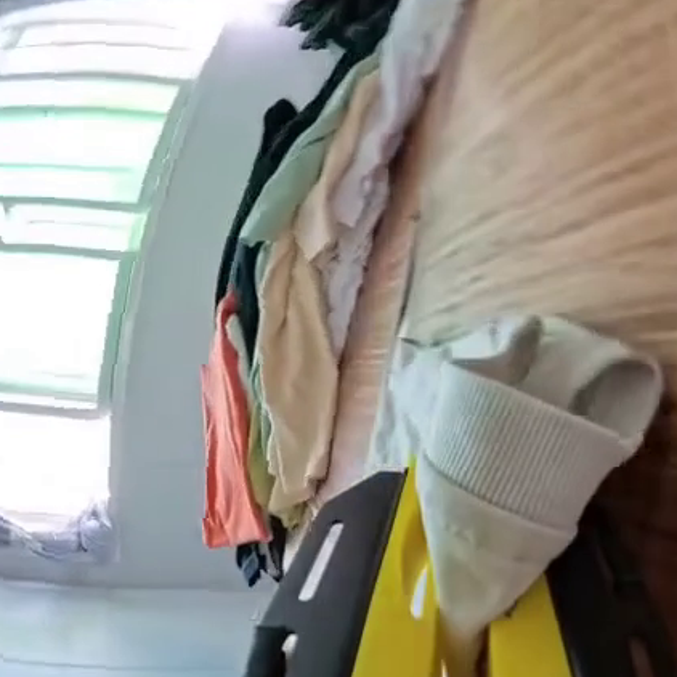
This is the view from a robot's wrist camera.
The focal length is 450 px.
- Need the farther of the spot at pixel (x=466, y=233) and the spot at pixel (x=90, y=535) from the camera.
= spot at pixel (x=90, y=535)
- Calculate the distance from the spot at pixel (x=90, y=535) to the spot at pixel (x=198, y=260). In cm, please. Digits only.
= 134
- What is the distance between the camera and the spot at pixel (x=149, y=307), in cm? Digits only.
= 209
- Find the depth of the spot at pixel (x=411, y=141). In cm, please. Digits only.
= 59
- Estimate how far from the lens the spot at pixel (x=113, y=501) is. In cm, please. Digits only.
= 198
